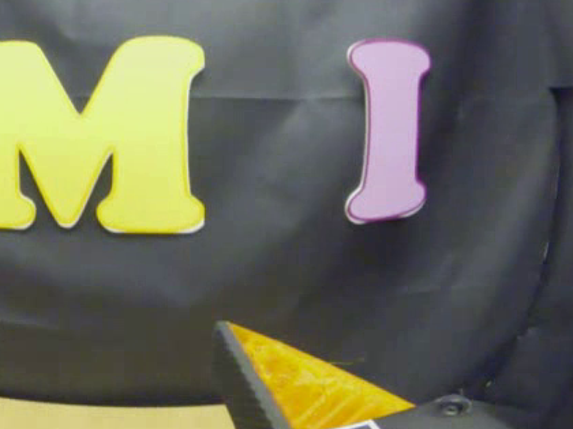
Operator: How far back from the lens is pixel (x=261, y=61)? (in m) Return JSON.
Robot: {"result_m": 0.606}
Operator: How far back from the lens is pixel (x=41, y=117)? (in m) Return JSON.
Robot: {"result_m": 0.507}
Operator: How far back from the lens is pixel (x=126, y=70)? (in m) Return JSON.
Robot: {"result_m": 0.537}
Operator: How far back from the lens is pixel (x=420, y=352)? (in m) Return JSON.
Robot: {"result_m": 0.822}
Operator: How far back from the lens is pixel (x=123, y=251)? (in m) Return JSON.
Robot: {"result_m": 0.576}
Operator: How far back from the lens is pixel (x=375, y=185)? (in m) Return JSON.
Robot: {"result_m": 0.699}
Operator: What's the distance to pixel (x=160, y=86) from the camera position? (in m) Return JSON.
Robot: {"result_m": 0.556}
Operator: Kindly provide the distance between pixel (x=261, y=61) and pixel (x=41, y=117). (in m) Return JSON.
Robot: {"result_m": 0.329}
